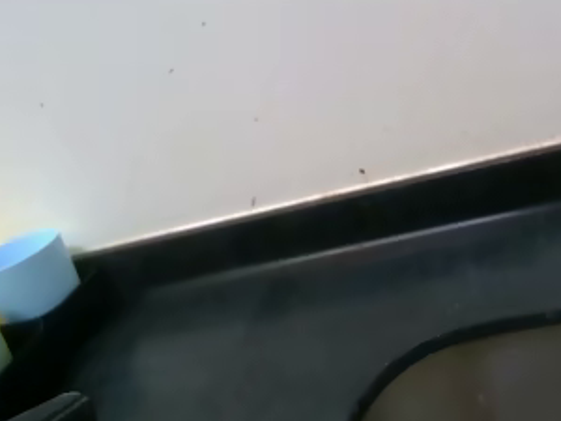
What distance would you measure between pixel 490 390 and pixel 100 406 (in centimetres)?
27.2

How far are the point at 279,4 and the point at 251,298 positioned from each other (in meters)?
0.229

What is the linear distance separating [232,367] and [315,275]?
0.355 feet

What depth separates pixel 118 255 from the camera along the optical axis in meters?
0.582

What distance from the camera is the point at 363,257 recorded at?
500 mm

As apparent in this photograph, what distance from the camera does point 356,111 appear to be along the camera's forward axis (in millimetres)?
485

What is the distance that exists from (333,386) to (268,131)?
0.734 feet

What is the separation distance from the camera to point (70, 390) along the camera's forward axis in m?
0.487

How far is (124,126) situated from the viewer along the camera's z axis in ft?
1.773

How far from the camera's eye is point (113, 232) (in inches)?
23.20

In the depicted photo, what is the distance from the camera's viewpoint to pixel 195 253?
56.2 cm

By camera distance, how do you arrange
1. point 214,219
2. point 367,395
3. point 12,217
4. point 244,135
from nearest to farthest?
1. point 367,395
2. point 244,135
3. point 214,219
4. point 12,217

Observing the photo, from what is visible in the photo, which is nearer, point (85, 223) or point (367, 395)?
point (367, 395)

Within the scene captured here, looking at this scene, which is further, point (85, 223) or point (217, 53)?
point (85, 223)

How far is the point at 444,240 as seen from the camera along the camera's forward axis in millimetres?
478

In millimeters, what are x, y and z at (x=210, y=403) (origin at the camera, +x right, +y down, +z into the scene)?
(-44, 126, 410)

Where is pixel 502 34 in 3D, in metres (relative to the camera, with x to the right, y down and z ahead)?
(0.163, -0.131, 0.434)

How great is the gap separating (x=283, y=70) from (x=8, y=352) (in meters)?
0.298

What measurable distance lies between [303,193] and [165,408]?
202mm

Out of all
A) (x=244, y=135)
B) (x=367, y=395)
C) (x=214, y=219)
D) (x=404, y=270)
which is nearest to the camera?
(x=367, y=395)

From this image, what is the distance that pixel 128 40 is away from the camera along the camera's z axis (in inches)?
19.98

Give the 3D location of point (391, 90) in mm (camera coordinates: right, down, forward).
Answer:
(87, -93, 472)

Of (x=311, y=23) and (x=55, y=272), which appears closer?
(x=311, y=23)
